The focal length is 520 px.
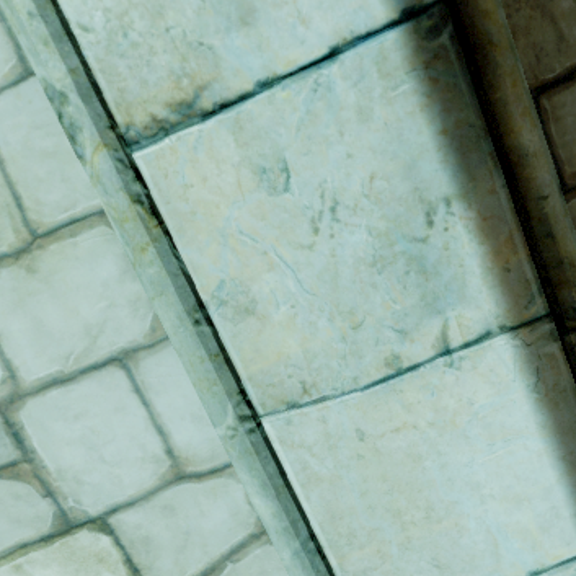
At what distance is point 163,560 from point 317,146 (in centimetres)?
120

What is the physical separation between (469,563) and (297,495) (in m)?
0.38

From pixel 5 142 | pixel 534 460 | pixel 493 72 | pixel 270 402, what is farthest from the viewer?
pixel 5 142

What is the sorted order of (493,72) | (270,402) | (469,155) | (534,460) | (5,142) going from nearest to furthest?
(493,72) < (469,155) < (270,402) < (534,460) < (5,142)

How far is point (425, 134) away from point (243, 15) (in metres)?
0.35

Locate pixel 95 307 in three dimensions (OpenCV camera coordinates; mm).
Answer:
(-463, 40, 1255)

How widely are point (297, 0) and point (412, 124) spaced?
10.7 inches

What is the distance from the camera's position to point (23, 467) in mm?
1374

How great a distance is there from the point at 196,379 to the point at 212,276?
182 mm

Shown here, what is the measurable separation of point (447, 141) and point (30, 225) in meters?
0.93

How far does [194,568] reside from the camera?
149cm

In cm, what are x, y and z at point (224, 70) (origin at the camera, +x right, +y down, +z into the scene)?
(-10, -35, 80)

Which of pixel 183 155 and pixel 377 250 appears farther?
pixel 377 250

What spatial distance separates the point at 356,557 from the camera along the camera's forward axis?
1.10m

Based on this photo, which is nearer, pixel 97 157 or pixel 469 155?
pixel 97 157

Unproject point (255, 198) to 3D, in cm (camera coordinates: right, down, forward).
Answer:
(-6, -16, 87)

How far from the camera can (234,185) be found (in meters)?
0.86

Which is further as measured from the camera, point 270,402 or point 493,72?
point 270,402

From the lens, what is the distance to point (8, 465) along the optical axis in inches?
54.0

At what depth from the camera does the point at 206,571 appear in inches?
58.9

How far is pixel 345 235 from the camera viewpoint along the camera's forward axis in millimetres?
898

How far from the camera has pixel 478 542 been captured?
1104 millimetres

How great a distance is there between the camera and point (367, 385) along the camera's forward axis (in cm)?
99
